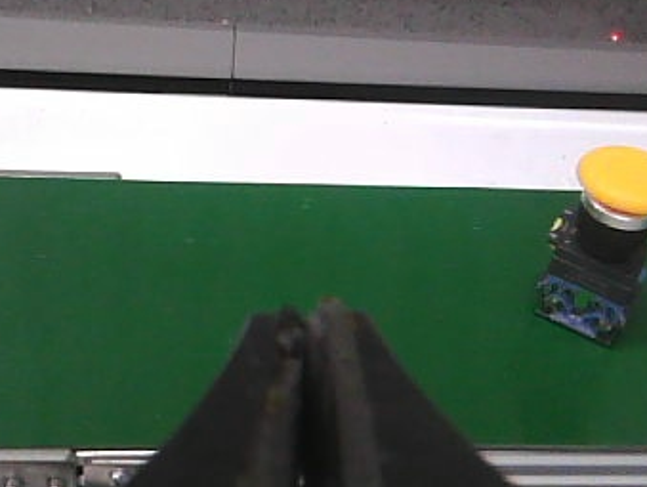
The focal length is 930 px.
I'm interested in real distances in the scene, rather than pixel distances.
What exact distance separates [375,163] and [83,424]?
29.1 cm

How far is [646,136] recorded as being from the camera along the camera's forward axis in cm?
62.7

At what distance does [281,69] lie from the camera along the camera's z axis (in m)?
0.623

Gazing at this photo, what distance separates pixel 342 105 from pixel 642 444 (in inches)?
13.05

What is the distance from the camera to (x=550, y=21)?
594 millimetres

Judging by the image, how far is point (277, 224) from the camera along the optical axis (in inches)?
16.93

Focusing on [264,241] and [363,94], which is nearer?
[264,241]

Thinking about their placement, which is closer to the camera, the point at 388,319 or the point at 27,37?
the point at 388,319

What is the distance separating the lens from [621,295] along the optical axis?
376 mm

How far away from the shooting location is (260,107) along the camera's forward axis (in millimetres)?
615

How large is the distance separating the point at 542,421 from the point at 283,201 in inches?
6.10

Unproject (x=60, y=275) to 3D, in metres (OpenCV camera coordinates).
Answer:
(-0.110, 0.013, 0.394)

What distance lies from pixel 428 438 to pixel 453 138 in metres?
0.535

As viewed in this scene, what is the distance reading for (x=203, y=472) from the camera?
7.9 cm

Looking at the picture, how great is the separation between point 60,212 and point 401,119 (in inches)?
10.60

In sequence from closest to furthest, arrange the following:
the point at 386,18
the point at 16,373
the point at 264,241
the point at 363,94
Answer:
the point at 16,373, the point at 264,241, the point at 386,18, the point at 363,94

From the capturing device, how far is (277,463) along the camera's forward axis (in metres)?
0.082

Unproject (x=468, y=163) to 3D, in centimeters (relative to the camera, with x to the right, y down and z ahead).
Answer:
(9.2, -5.1, 59.0)

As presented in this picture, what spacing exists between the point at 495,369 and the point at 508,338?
0.018 metres

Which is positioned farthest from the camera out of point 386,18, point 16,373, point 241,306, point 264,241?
point 386,18

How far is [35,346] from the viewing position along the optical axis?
1.201 ft

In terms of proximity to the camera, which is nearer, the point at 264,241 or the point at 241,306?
the point at 241,306

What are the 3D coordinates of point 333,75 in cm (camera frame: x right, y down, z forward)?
(0.7, -11.4, 62.8)
